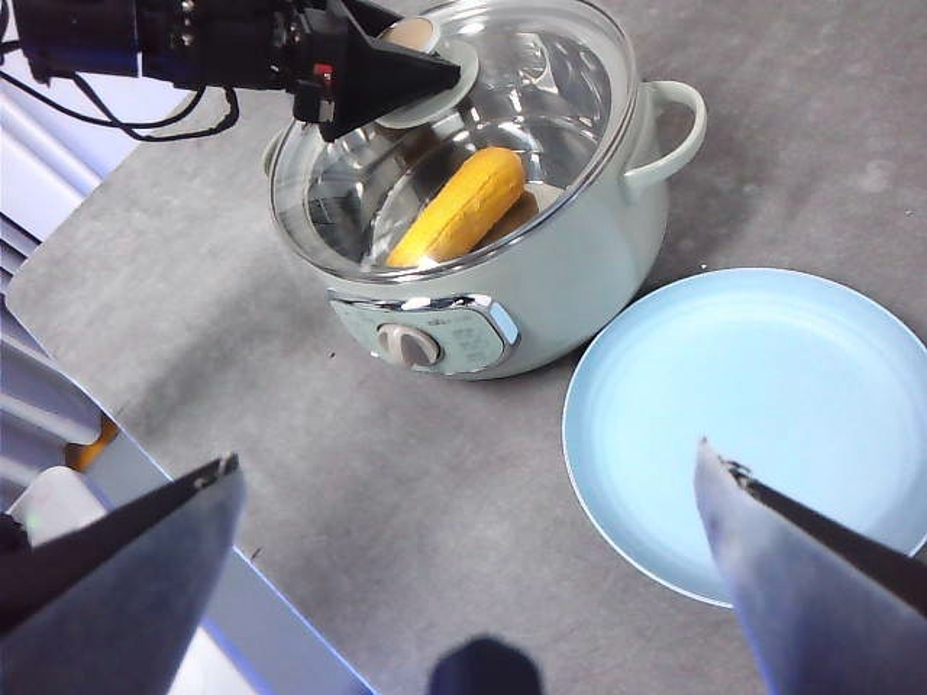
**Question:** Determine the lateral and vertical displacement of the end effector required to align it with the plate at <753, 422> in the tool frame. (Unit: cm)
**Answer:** Move 16.2cm to the right and 10.6cm down.

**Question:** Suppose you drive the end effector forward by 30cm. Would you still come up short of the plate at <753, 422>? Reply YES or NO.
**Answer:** NO.

